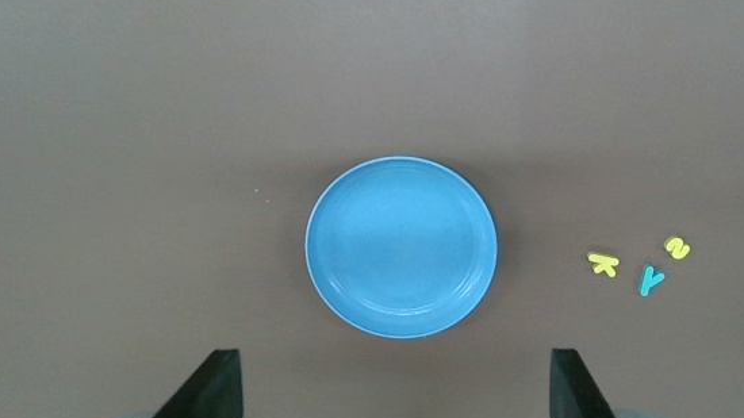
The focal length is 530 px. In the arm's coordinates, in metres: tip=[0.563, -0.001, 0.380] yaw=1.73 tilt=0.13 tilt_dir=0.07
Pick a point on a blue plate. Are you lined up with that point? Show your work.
Blue plate: pixel (401, 246)
Where the gripper would land: (424, 140)
Offset right in the picture: about -0.028 m
Offset up in the picture: about -0.113 m
Picture right, in the arm's axes = (cos(yaw), sin(yaw)) = (cos(1.73), sin(1.73)) = (-0.159, 0.987)
Picture up, in the arm's axes = (-sin(yaw), cos(yaw)) = (-0.987, -0.159)
Move = offset right * picture right + offset up * picture up = -0.028 * (-0.159, 0.987) + (-0.113) * (-0.987, -0.159) = (0.116, -0.010) m
Target = tip + move = (0.563, -0.001) + (0.116, -0.010) = (0.679, -0.011) m
Length of the move = sqrt(0.116^2 + (-0.010)^2) = 0.116 m
Lined up (within 0.02 m)? 0.116 >= 0.02, so no
